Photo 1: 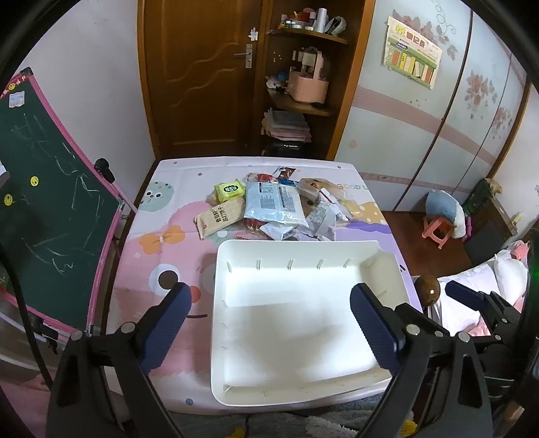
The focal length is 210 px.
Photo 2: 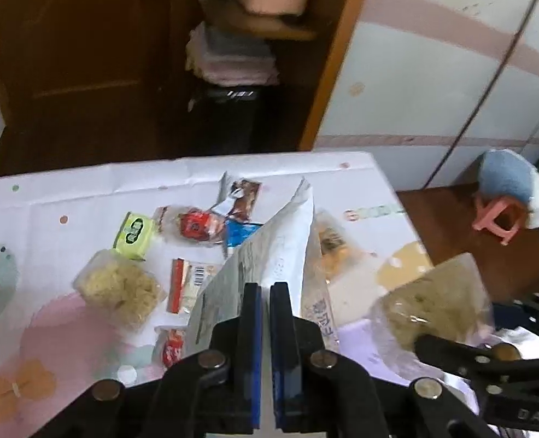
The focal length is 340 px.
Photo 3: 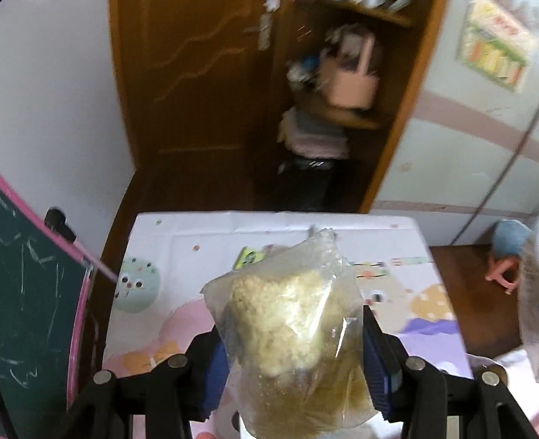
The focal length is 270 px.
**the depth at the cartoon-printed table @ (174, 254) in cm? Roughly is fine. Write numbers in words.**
Forty-nine centimetres

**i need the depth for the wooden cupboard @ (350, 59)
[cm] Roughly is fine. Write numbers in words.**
Eighty-six centimetres

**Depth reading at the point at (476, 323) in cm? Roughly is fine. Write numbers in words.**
One hundred seven centimetres

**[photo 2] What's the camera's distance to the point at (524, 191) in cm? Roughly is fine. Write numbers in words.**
One hundred twenty-four centimetres

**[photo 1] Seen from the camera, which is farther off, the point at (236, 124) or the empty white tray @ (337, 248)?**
The point at (236, 124)

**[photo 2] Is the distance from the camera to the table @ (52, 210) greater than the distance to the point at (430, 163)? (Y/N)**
N

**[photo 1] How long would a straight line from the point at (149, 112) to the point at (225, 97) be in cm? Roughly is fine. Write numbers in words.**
Sixty-one centimetres

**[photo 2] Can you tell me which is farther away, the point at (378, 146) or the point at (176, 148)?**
The point at (176, 148)

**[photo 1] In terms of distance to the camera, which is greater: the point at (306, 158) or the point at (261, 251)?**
The point at (306, 158)

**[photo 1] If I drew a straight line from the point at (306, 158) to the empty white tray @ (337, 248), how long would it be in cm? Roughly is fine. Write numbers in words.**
One hundred eight centimetres

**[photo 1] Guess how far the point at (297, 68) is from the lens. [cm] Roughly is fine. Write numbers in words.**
One hundred eight centimetres

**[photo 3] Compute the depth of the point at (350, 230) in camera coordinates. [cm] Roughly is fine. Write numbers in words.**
Fifty-six centimetres

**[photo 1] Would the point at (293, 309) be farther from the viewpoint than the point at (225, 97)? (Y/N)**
N

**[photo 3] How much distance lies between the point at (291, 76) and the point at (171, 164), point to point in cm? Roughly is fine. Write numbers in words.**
Ninety-four centimetres

